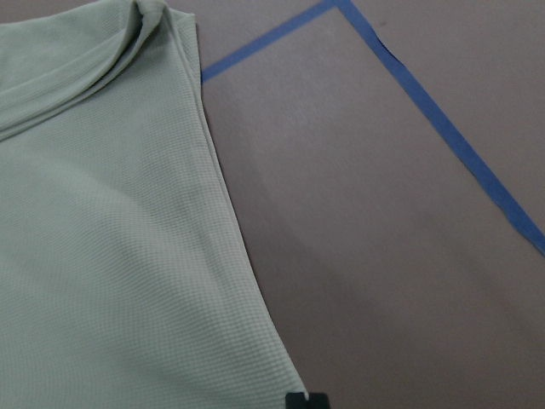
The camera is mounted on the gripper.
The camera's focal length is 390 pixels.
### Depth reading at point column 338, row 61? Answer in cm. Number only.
25.7

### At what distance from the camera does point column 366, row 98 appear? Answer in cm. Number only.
24.5

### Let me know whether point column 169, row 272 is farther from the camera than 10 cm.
yes

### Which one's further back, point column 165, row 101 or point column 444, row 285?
point column 165, row 101

